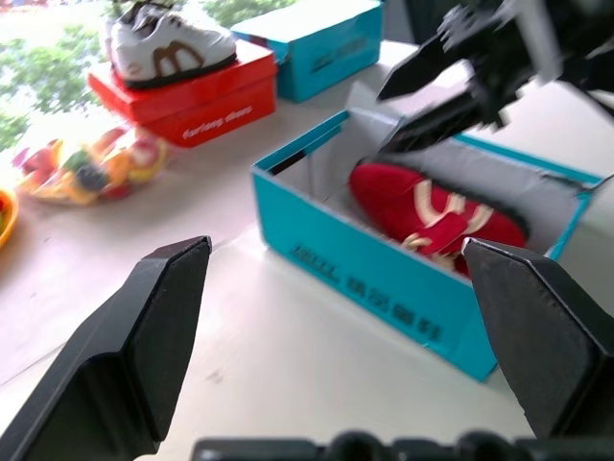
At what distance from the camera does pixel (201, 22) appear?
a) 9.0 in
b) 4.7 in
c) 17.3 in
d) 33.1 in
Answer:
c
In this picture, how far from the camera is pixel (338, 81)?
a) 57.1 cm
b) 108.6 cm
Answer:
a
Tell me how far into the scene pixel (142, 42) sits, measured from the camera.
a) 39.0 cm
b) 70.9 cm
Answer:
a
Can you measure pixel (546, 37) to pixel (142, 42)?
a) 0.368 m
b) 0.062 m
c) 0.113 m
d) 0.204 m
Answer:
a
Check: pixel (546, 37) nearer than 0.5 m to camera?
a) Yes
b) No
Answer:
a
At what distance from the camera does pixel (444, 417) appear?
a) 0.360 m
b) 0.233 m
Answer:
b
